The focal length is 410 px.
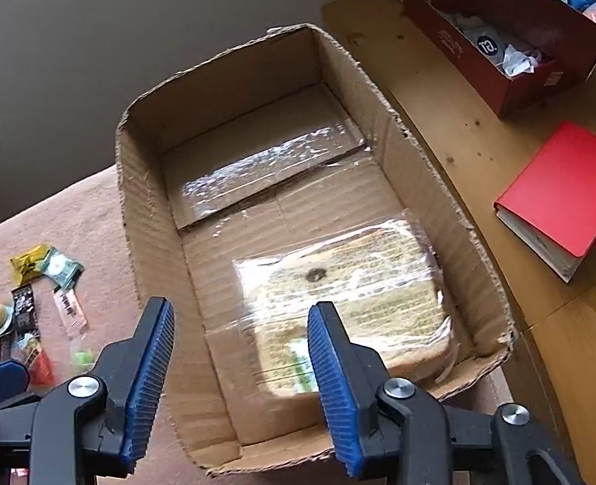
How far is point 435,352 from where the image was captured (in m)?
0.196

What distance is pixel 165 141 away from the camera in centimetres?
31.3

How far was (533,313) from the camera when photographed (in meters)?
0.455

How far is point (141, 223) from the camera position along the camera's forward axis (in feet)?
0.818

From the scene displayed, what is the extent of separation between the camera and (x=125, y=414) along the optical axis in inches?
2.70

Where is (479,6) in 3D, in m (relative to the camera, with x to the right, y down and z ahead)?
(0.309, -0.365, 0.527)

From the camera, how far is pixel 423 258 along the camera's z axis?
216 mm

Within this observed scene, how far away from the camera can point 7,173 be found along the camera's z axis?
30.35 inches

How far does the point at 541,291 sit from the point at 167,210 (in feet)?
1.516

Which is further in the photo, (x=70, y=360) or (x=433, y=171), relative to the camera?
(x=70, y=360)

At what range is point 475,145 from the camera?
21.85 inches

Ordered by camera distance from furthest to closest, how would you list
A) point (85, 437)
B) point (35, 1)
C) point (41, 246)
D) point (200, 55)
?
point (200, 55) > point (35, 1) > point (41, 246) > point (85, 437)

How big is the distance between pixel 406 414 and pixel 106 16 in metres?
0.745

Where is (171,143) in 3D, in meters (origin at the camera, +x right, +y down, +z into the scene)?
(-0.104, -0.081, 0.317)

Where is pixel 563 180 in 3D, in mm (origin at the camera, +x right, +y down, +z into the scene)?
(372, -75, 469)

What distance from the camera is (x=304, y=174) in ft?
0.951

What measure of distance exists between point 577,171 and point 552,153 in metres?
0.050

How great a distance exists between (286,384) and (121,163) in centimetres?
18.0

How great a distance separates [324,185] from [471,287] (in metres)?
0.127

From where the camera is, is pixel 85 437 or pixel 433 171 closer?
pixel 85 437

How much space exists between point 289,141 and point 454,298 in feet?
0.544

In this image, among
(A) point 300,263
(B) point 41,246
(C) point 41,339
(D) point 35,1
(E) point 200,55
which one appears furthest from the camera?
(E) point 200,55

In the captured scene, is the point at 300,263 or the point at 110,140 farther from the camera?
the point at 110,140
